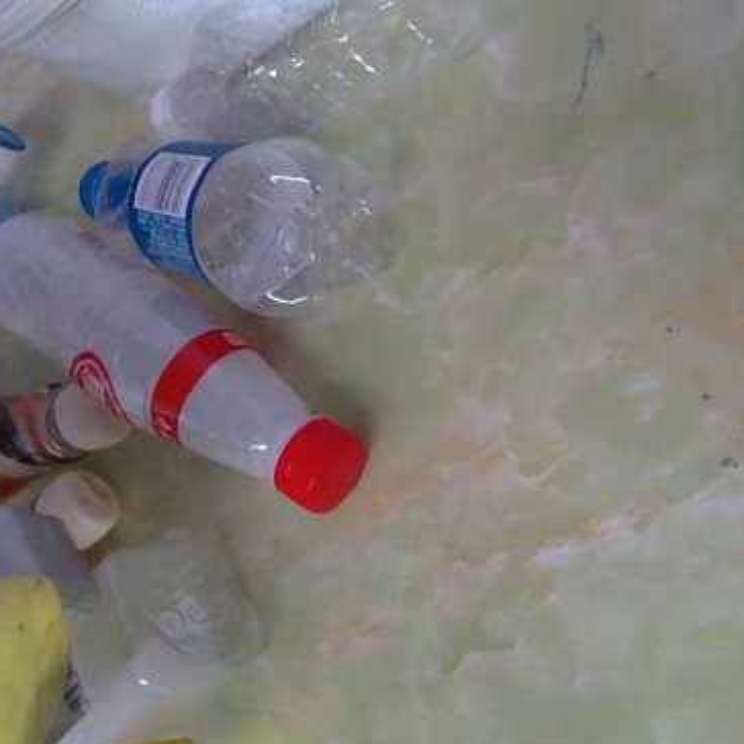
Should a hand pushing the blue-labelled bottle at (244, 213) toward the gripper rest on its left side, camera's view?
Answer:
yes
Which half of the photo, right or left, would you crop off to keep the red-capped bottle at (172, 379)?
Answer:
right
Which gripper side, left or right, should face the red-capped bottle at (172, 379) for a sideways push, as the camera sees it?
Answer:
left
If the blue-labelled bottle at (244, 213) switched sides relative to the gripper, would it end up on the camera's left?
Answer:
no
